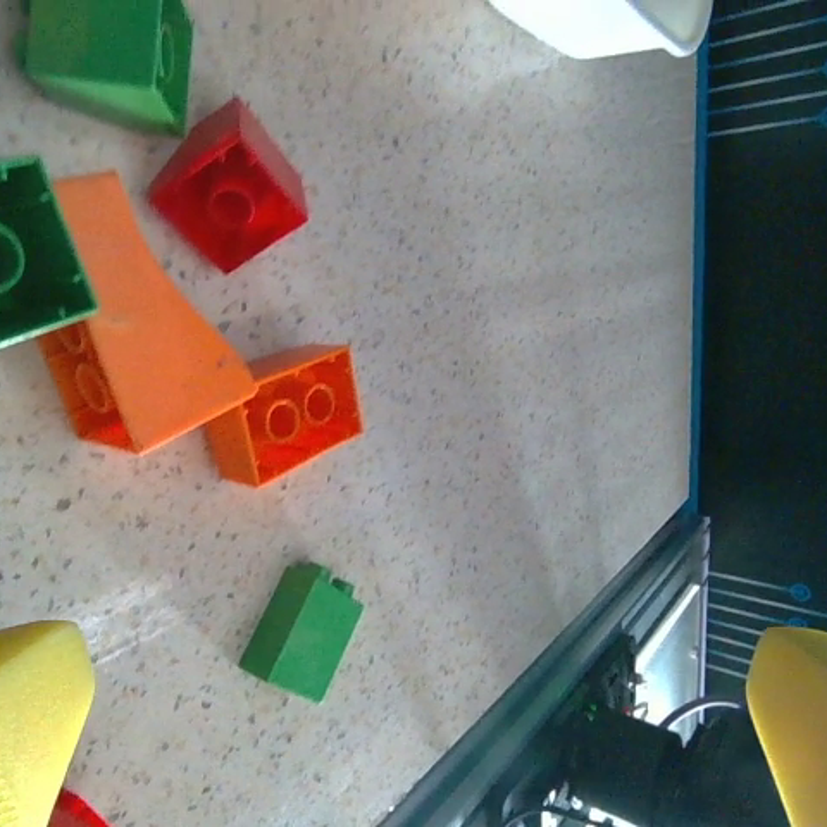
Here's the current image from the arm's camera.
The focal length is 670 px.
| distance camera to the green curved brick located at (x=111, y=59) (mm) | 153 |
| object width the red lego located at (x=230, y=190) (mm) | 38 |
| the red lego located at (x=230, y=190) z distance from camera (mm) | 187 |
